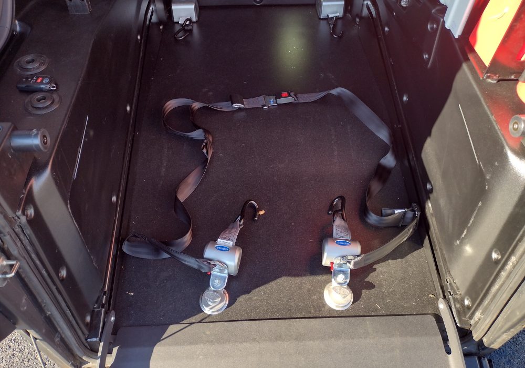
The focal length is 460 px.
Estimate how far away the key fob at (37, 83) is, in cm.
100.5
